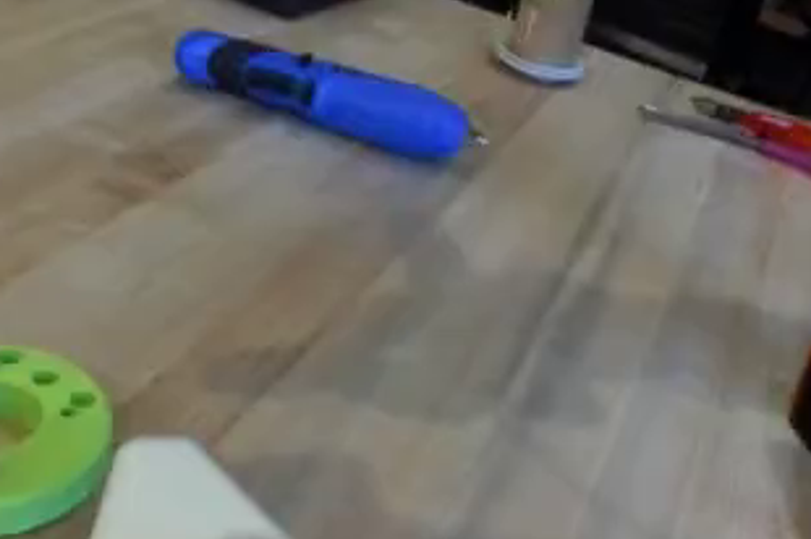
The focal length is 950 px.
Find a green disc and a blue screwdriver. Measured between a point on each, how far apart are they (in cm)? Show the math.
Green disc: at (3, 401), depth ≈ 36.8 cm
Blue screwdriver: at (378, 108), depth ≈ 62.0 cm
Gap across the image ≈ 22.5 cm
Depth gap = 62.0 − 36.8 = 25.2 cm
Total distance = √(gap across the image² + depth gap²) = √(22.5² + 25.2²) = 33.8 cm
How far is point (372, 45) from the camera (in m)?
0.81
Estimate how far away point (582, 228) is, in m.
0.61
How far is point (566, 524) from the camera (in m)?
0.40
